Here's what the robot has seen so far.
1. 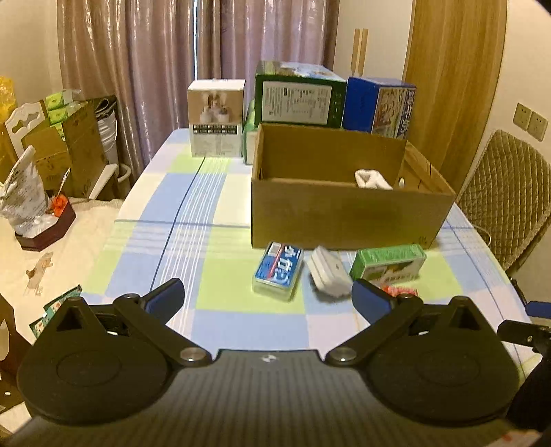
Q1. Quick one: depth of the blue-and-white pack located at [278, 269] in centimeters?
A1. Roughly 34.8 centimeters from the viewpoint.

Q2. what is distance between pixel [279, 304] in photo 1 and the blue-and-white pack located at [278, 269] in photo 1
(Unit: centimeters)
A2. About 4.9 centimeters apart.

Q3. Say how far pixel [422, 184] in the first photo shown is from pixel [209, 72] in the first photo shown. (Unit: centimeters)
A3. approx 136.2 centimeters

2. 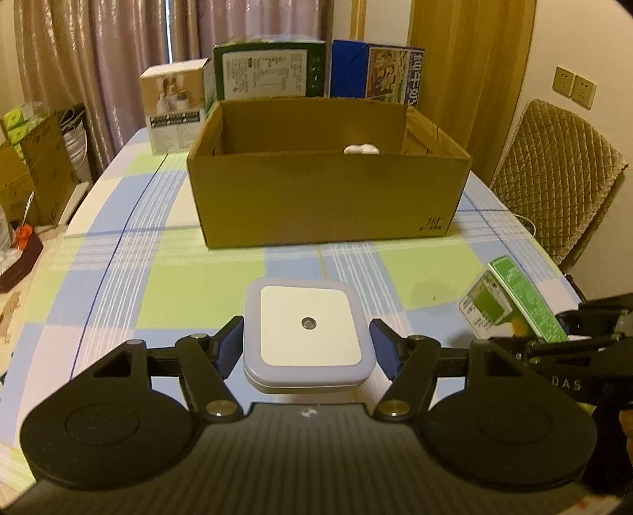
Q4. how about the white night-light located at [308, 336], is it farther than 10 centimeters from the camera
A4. Yes

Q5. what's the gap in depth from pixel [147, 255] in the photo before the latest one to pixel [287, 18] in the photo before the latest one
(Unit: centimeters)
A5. That's about 78.0 centimeters.

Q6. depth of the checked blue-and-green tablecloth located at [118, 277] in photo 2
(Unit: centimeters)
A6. Close to 32.3 centimeters.

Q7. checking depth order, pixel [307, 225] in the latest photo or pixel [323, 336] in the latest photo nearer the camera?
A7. Closer: pixel [323, 336] in the latest photo

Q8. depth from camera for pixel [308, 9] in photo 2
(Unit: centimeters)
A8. About 111.4 centimeters.

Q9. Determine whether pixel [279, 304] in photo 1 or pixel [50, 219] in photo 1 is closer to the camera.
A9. The closer one is pixel [279, 304] in photo 1.

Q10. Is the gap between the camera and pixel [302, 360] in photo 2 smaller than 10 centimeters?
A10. No

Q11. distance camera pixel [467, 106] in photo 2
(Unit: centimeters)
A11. 78.7 centimeters or so.

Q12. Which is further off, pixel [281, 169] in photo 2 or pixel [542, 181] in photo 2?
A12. Pixel [542, 181] in photo 2 is further.

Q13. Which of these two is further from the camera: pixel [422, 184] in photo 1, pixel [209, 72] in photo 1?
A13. Pixel [209, 72] in photo 1 is more distant.

